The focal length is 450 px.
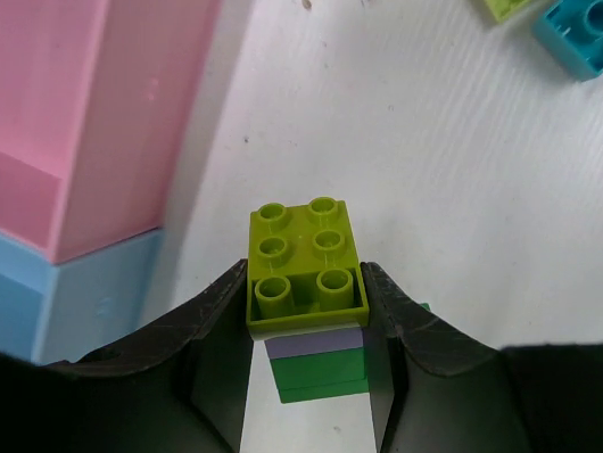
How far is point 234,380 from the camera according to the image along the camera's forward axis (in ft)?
0.352

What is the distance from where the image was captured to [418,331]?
0.279ft

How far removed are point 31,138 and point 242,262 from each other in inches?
7.51

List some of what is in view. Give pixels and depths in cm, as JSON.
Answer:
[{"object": "lime brick", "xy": [306, 256], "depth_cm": 12.6}]

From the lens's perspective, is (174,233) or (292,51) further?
(174,233)

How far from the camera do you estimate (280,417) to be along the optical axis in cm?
25.4

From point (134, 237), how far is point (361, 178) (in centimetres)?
11.8

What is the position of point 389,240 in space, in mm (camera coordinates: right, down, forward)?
(43, 7, 217)

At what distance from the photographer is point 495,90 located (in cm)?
19.1

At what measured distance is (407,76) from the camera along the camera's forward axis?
201 millimetres

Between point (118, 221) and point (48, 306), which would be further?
point (118, 221)

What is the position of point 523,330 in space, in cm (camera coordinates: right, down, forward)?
(10.7, 5.0, 20.7)

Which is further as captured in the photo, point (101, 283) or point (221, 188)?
point (221, 188)

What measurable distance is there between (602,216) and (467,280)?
0.214 feet

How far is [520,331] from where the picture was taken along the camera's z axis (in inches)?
8.18

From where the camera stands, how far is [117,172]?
19.7 cm

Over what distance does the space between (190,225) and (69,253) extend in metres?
0.070

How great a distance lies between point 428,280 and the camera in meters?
0.216
